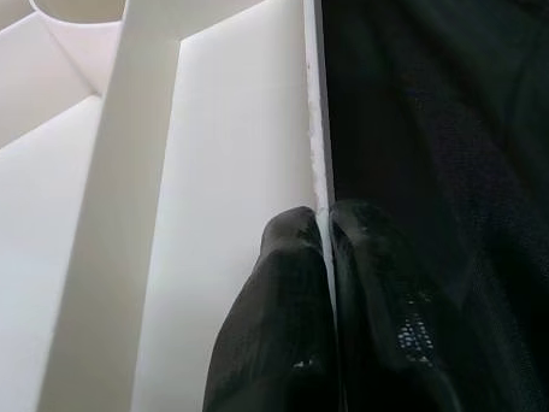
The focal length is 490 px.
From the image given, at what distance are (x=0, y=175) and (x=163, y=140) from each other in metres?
0.079

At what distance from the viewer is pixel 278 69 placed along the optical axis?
0.195 m

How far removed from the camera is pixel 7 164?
213 mm

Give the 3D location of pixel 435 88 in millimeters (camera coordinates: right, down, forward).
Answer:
(76, -55, 227)

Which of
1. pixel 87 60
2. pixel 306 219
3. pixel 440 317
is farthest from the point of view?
pixel 87 60

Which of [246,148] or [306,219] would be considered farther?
[246,148]

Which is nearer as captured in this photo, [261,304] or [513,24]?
[261,304]

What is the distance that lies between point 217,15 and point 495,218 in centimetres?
14.9

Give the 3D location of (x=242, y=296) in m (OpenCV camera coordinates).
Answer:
(-0.005, 0.013, 0.073)

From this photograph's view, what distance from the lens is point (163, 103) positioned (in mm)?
196

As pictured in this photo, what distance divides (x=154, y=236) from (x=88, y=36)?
0.087 meters

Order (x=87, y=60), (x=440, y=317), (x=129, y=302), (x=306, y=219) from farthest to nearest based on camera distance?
(x=87, y=60) > (x=129, y=302) > (x=306, y=219) > (x=440, y=317)

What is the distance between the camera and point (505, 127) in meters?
0.211

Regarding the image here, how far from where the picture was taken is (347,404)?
69 mm

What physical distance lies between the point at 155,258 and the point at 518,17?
8.26 inches

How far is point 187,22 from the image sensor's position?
22.0cm

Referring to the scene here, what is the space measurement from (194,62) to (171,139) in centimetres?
4.4

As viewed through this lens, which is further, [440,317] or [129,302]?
[129,302]

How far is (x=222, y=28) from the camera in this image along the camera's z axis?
8.74 inches

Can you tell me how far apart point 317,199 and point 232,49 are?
0.128 metres

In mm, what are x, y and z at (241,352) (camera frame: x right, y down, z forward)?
(-4, 19, 63)

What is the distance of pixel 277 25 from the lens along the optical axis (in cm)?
20.8

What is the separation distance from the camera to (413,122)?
0.219 metres
